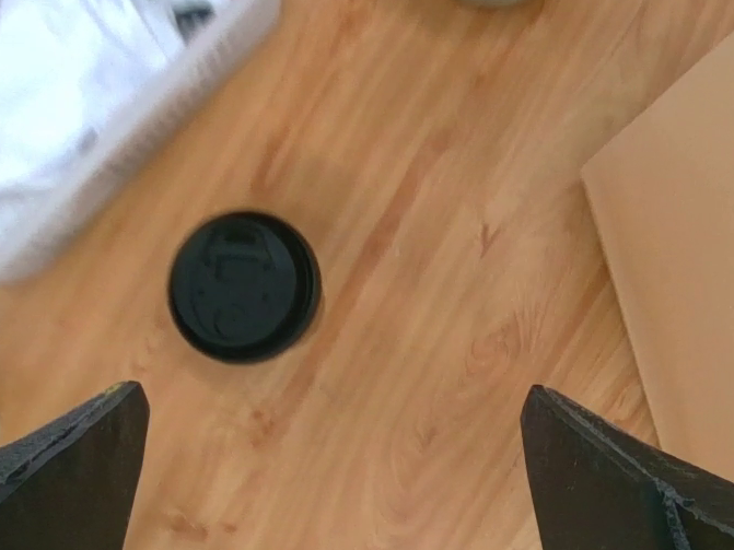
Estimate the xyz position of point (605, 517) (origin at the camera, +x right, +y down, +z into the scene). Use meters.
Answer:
(0.035, 0.035, 0.102)

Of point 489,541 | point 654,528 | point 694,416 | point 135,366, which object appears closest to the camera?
point 654,528

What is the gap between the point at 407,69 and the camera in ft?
1.67

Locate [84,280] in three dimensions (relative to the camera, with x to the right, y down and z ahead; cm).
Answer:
(-20.9, 0.4, 51.6)

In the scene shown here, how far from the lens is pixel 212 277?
15.52 inches

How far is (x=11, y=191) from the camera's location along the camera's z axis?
44.9cm

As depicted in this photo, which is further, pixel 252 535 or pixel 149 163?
pixel 149 163

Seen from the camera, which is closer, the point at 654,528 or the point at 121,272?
the point at 654,528

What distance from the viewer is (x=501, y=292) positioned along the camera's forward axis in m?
0.47

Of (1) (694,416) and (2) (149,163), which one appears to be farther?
(2) (149,163)

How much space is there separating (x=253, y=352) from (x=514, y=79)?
0.26 meters

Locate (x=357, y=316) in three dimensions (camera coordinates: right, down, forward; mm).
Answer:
(-7, 29, 484)

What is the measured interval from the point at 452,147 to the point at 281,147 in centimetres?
12.1

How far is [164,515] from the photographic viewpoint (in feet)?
1.57

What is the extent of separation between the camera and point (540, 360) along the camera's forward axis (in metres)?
0.46

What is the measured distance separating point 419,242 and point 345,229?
5.2cm

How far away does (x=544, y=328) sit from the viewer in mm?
466

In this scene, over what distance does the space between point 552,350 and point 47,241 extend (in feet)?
1.14

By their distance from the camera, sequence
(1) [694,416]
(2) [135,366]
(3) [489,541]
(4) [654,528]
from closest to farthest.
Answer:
(4) [654,528] → (1) [694,416] → (3) [489,541] → (2) [135,366]

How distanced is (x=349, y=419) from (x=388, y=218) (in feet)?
0.46

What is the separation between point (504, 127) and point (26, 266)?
13.57 inches

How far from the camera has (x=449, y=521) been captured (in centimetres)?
45.2

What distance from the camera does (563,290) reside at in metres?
0.47
